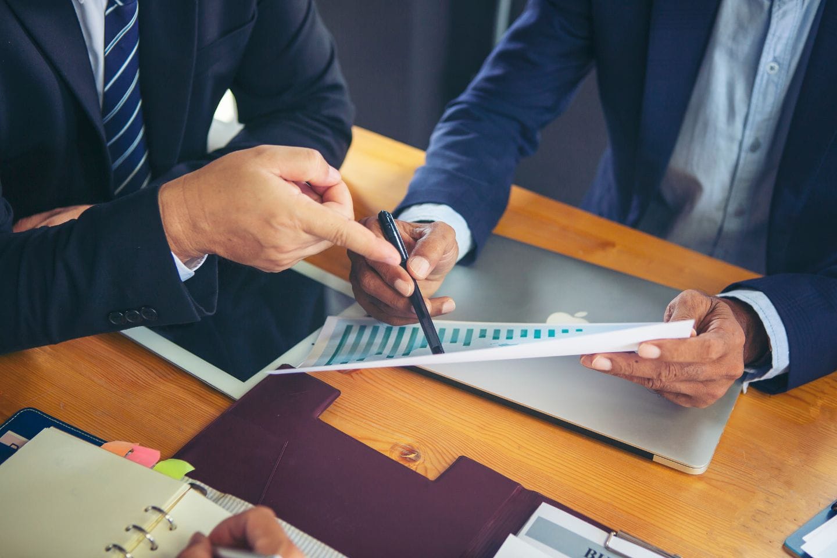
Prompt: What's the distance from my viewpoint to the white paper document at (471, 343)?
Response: 67.5 cm.

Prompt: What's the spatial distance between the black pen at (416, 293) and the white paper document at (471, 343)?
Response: 5.4 cm.

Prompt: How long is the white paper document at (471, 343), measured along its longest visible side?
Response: 29.2 cm.

